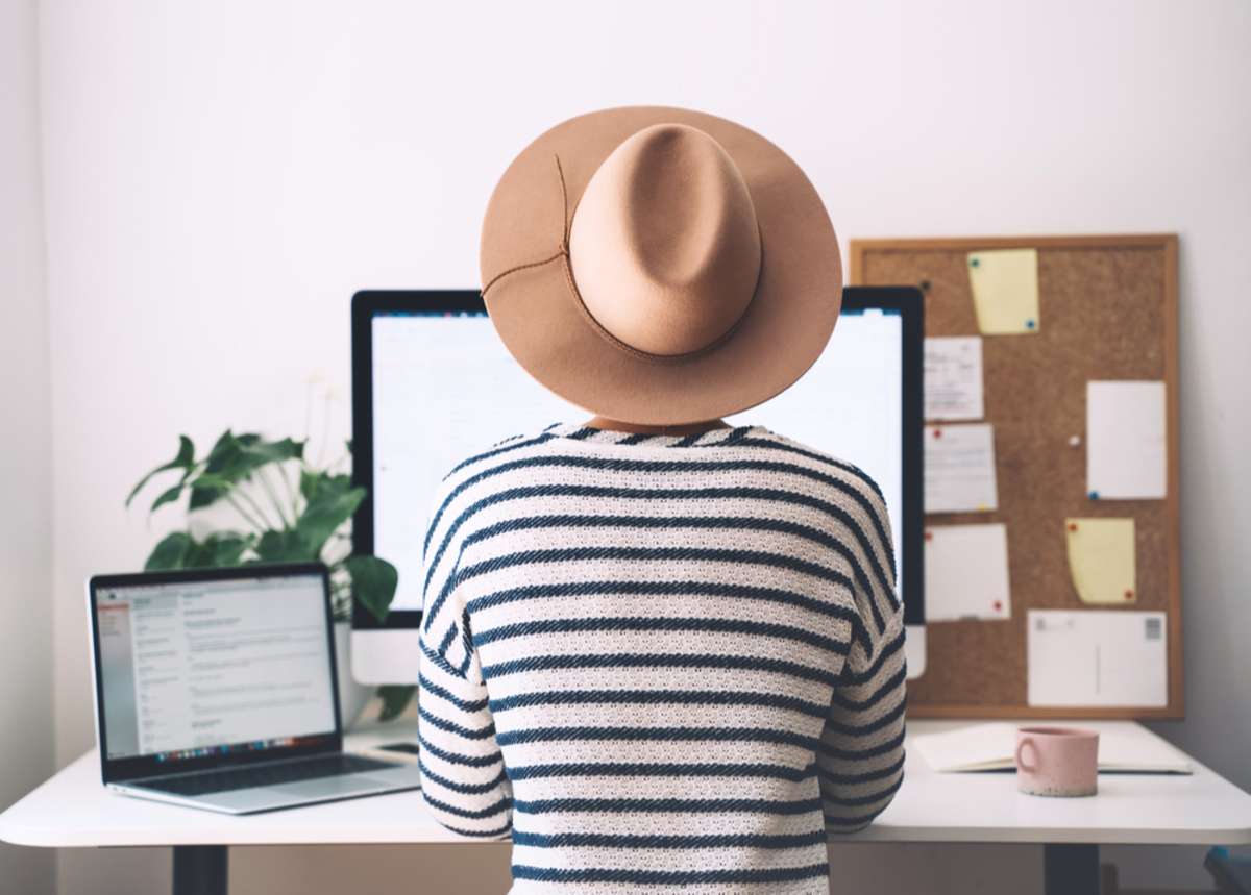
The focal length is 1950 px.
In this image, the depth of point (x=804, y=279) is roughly 174 cm.
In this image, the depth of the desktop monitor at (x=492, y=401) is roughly 222 cm.
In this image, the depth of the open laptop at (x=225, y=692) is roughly 214 cm.
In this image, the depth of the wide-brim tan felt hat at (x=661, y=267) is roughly 166 cm.
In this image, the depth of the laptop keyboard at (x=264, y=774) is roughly 209 cm.
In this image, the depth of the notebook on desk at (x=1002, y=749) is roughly 213 cm.
